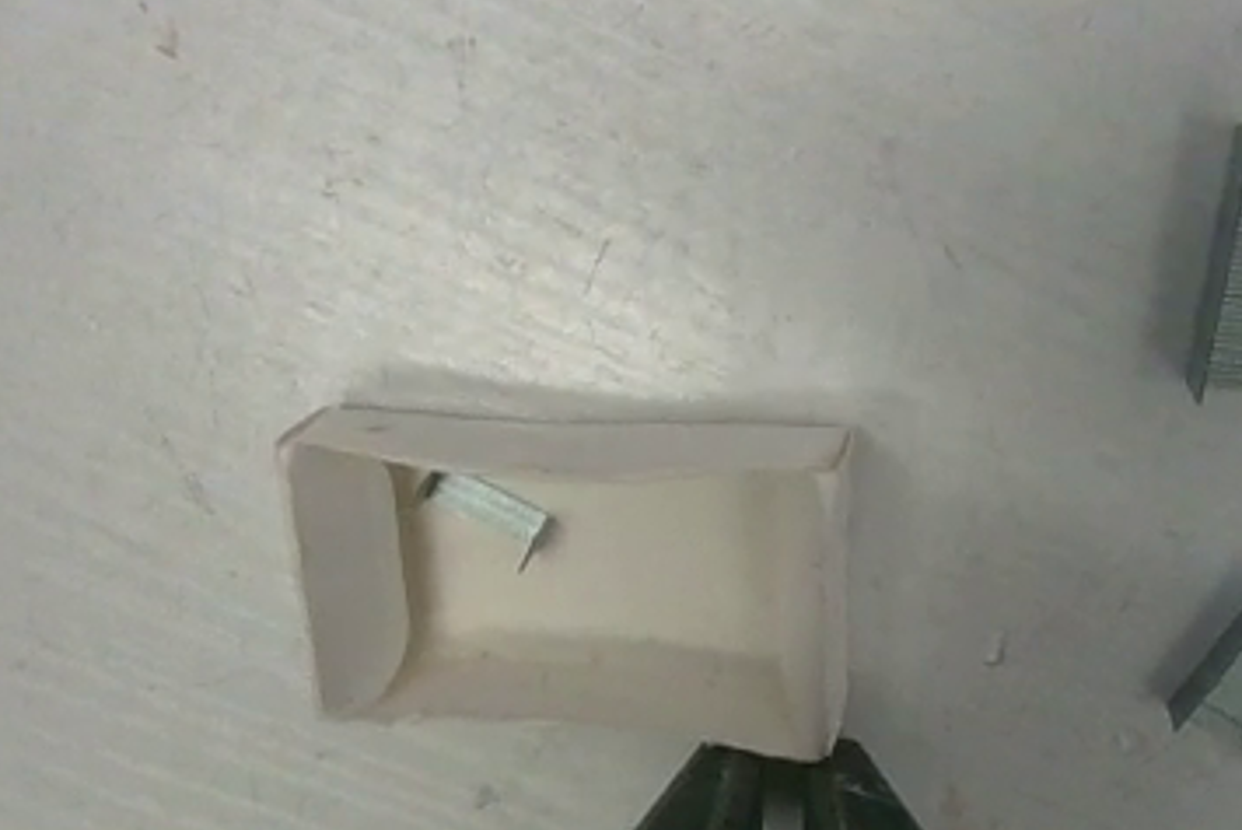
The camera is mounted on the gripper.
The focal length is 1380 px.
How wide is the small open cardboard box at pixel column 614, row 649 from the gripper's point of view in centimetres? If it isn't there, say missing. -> 3.2
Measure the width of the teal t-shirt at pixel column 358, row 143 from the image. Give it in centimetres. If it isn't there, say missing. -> missing
